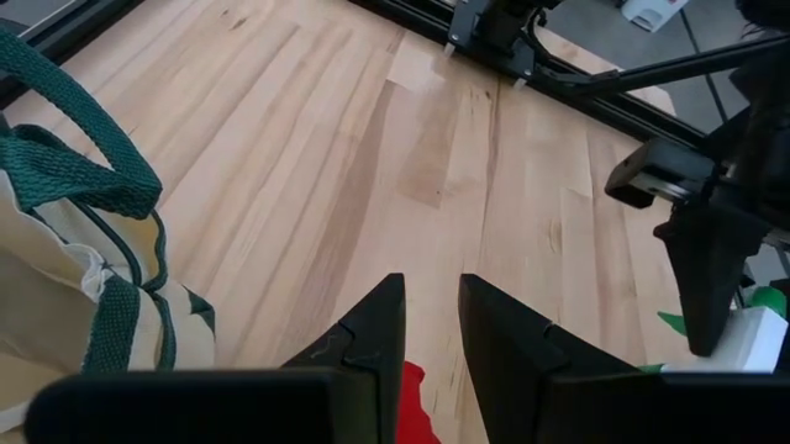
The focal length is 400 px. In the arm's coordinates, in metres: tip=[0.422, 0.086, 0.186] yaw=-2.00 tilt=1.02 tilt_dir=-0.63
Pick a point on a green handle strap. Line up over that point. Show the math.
Green handle strap: at (53, 173)
Where the gripper would land: (320, 424)
Gap right in the picture ≈ -0.102 m
Gap up in the picture ≈ 0.021 m
Picture right, in the arm's axes = (cos(yaw), sin(yaw)) = (cos(-2.00), sin(-2.00)) = (-0.416, -0.909)
Picture up, in the arm's axes = (-sin(yaw), cos(yaw)) = (0.909, -0.416)
Move = gap right * picture right + gap up * picture up = -0.102 * (-0.416, -0.909) + 0.021 * (0.909, -0.416) = (0.062, 0.084) m
Target = tip + move = (0.422, 0.086) + (0.062, 0.084) = (0.484, 0.170) m
Distance to move = sqrt(0.062^2 + 0.084^2) = 0.104 m
Lined up before moving (within 0.02 m)? 0.104 >= 0.02, so no
